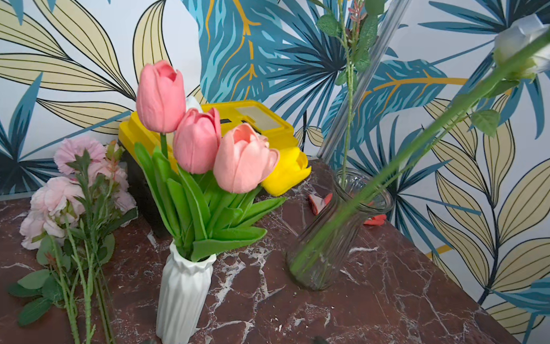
**Question:** What distance is the white ribbed vase at (x=184, y=297) from the camera at?
**Answer:** Looking through the camera, the white ribbed vase at (x=184, y=297) is about 28.6 centimeters away.

**Question:** What distance is the spot at pixel (x=429, y=276) from the camera at?
**Answer:** Looking through the camera, the spot at pixel (x=429, y=276) is about 70.3 centimeters away.

**Question:** What distance is the spot at pixel (x=8, y=198) from the camera at?
**Answer:** Looking through the camera, the spot at pixel (x=8, y=198) is about 42.9 centimeters away.

